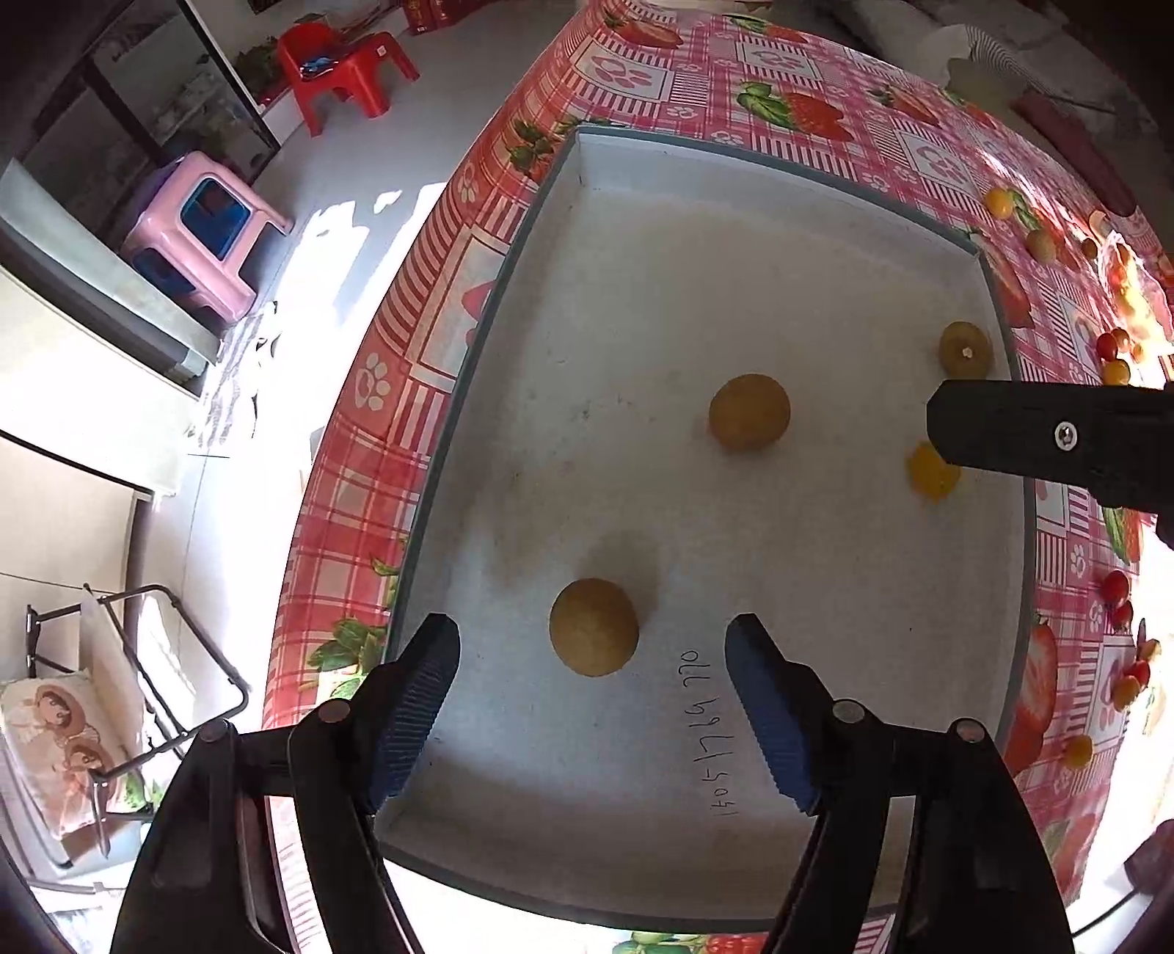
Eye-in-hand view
Measured from the camera, the farther of the white tray and the brown fruit is the white tray.
For the brown fruit, the width is 1 inch.
